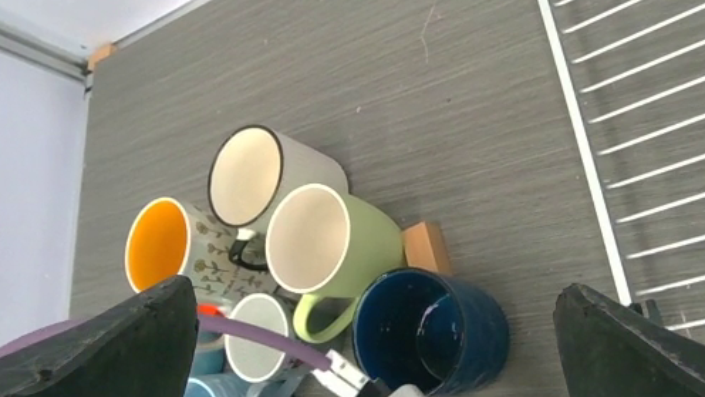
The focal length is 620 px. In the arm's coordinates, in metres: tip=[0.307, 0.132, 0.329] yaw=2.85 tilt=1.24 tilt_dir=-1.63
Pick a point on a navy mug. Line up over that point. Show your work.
Navy mug: at (429, 325)
Going straight down, the gripper lands at: (651, 367)
Offset right in the picture ≈ -0.154 m
Offset up in the picture ≈ 0.037 m
Picture right, in the arm's axes = (cos(yaw), sin(yaw)) = (cos(2.85), sin(2.85)) = (-0.958, 0.287)
Picture up, in the arm's axes = (-sin(yaw), cos(yaw)) = (-0.287, -0.958)
Move = offset right * picture right + offset up * picture up = -0.154 * (-0.958, 0.287) + 0.037 * (-0.287, -0.958) = (0.137, -0.080) m
Target = tip + move = (0.307, 0.132) + (0.137, -0.080) = (0.444, 0.052) m
Distance to move = sqrt(0.137^2 + (-0.080)^2) = 0.159 m
Lined up to begin with (within 0.02 m)? 0.159 >= 0.02, so no
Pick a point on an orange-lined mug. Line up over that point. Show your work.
Orange-lined mug: at (178, 242)
Going straight down, the gripper lands at: (651, 367)
Offset right in the picture ≈ -0.359 m
Offset up in the picture ≈ 0.116 m
Picture right, in the arm's axes = (cos(yaw), sin(yaw)) = (cos(2.85), sin(2.85)) = (-0.958, 0.287)
Picture up, in the arm's axes = (-sin(yaw), cos(yaw)) = (-0.287, -0.958)
Move = offset right * picture right + offset up * picture up = -0.359 * (-0.958, 0.287) + 0.116 * (-0.287, -0.958) = (0.311, -0.214) m
Target = tip + move = (0.307, 0.132) + (0.311, -0.214) = (0.618, -0.082) m
Distance to move = sqrt(0.311^2 + (-0.214)^2) = 0.378 m
Lined up to begin with (within 0.02 m)? 0.378 >= 0.02, so no
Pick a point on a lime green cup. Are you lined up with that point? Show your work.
Lime green cup: at (333, 246)
Going straight down, the gripper lands at: (651, 367)
Offset right in the picture ≈ -0.205 m
Offset up in the picture ≈ 0.095 m
Picture right, in the arm's axes = (cos(yaw), sin(yaw)) = (cos(2.85), sin(2.85)) = (-0.958, 0.287)
Picture up, in the arm's axes = (-sin(yaw), cos(yaw)) = (-0.287, -0.958)
Move = offset right * picture right + offset up * picture up = -0.205 * (-0.958, 0.287) + 0.095 * (-0.287, -0.958) = (0.169, -0.150) m
Target = tip + move = (0.307, 0.132) + (0.169, -0.150) = (0.476, -0.018) m
Distance to move = sqrt(0.169^2 + (-0.150)^2) = 0.226 m
Lined up (within 0.02 m)? 0.226 >= 0.02, so no
